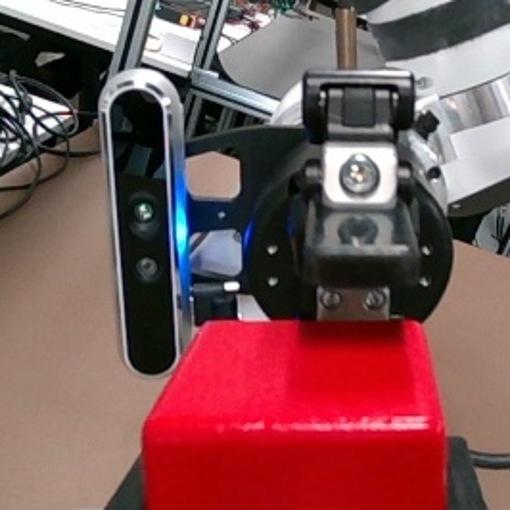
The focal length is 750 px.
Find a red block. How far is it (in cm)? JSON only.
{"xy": [294, 436], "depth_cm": 11.5}
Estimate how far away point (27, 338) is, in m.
0.697
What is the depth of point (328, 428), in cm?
11.6
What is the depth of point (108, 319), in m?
0.769
